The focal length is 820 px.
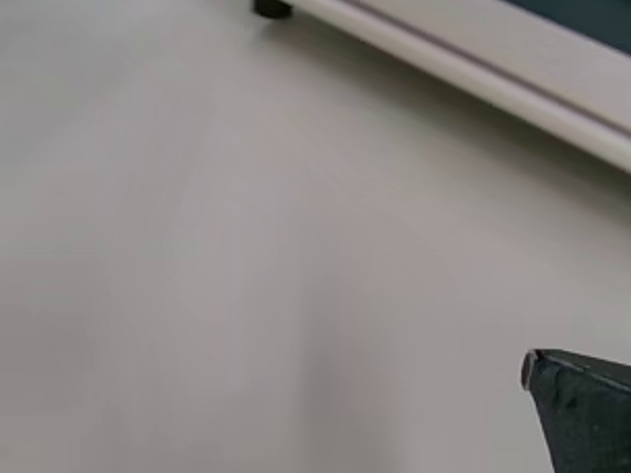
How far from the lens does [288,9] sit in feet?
1.08

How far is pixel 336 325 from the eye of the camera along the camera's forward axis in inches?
8.08

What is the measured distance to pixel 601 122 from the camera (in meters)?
0.26

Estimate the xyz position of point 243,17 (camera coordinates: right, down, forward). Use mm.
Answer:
(-29, -86, 334)

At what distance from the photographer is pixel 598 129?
26.1 centimetres

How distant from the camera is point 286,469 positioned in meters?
0.17

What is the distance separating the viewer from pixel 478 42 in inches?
10.77

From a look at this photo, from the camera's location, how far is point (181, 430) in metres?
0.17

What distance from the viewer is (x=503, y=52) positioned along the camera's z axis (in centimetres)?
27.1

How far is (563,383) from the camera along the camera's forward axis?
0.10 meters
